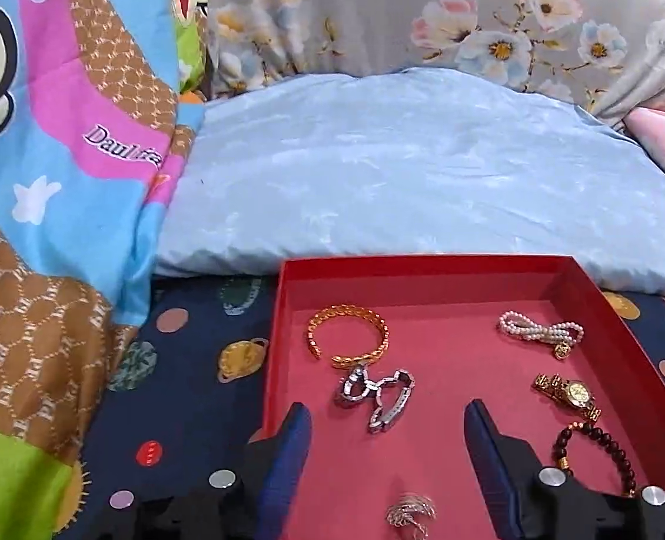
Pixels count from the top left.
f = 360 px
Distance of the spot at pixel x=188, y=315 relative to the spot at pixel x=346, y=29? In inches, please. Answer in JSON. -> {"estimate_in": 34.6}
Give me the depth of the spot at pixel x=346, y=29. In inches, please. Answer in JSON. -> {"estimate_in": 32.3}
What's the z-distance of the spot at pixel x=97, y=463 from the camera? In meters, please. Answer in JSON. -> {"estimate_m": 0.178}
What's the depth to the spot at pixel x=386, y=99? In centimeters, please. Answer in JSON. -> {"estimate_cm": 76.6}
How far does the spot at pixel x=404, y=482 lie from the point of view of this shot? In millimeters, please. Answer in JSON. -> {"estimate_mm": 169}
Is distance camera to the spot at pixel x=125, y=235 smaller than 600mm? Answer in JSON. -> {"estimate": true}
